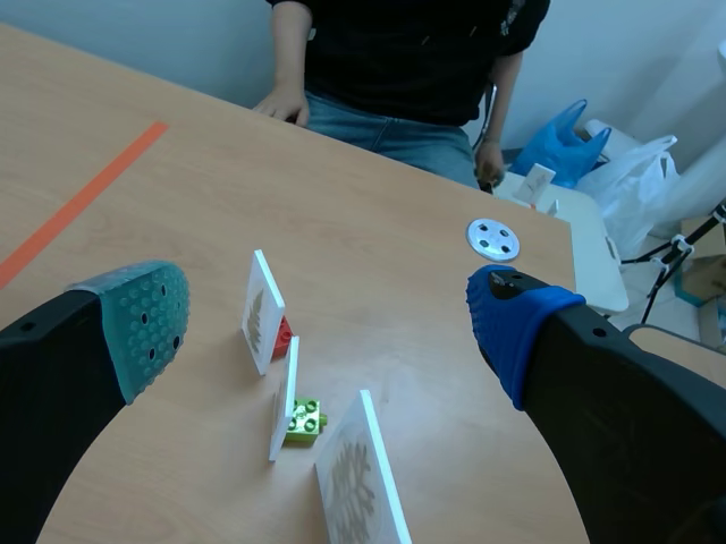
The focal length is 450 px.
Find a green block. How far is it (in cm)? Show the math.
Position in the image: (309, 422)
Opposite edges: (302, 442), (314, 399)
Size in pixels = √((314 - 302)² + (442 - 399)²) = 45 px
Actual size ≈ 3.8 cm
Depth = focal length × actual size / size in pixels = 450 × 3.8 / 45 = 38.0 cm
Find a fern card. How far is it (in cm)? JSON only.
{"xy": [361, 504], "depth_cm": 26.8}
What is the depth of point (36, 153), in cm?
51.6
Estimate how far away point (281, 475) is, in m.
0.365
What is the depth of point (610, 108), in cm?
220.9
